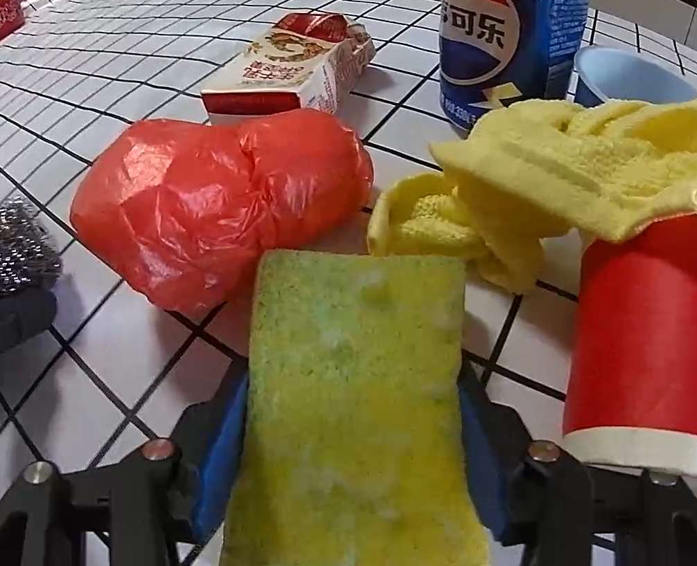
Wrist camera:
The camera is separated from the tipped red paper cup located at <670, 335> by 8 centimeters.
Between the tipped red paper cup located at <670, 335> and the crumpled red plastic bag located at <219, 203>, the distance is 12 centimeters.
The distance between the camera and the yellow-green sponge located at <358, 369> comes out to 11 centimeters.
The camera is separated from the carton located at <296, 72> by 18 centimeters.
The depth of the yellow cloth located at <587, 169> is 10 centimeters.
